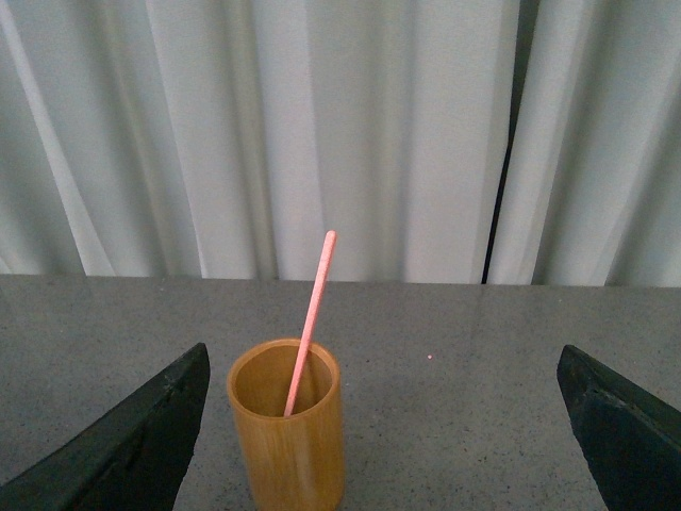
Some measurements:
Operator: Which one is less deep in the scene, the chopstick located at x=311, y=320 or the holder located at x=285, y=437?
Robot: The holder
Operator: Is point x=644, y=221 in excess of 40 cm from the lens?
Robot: Yes
